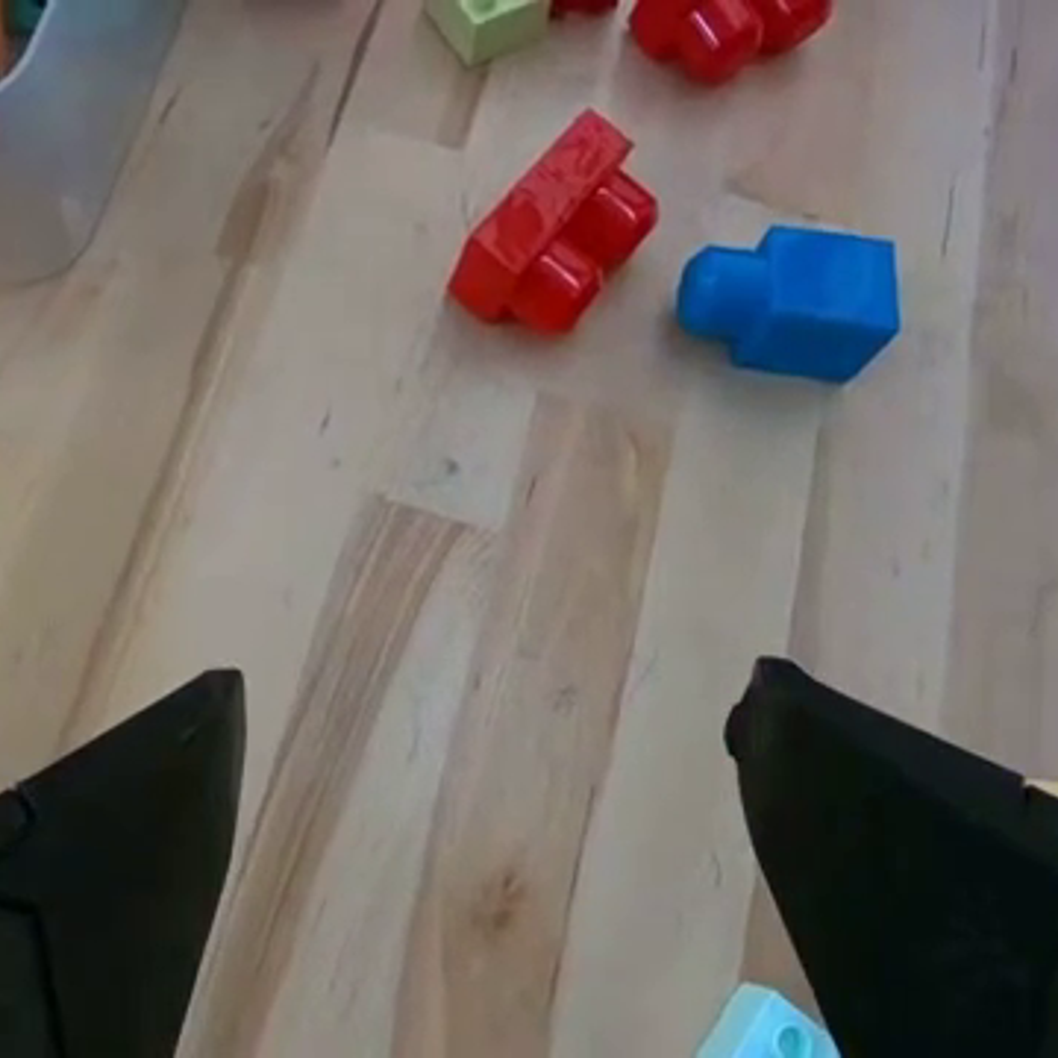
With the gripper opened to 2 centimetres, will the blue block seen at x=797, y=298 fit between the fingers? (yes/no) no
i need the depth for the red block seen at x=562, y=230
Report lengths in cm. Maybe 28.3 centimetres.
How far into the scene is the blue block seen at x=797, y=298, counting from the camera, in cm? 27.2 centimetres, roughly.
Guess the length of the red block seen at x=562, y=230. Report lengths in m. Around 0.067 metres long.
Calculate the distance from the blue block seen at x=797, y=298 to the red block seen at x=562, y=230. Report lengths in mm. roughly 70 millimetres
